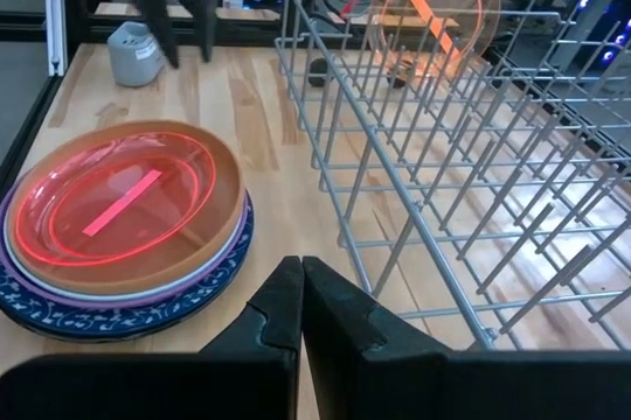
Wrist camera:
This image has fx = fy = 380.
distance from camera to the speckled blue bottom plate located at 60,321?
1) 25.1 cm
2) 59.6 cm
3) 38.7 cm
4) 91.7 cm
1
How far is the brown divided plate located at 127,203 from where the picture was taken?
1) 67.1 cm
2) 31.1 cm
2
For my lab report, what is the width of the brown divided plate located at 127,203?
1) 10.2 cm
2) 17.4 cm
2
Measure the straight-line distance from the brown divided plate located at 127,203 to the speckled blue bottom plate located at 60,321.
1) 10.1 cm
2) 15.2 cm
1
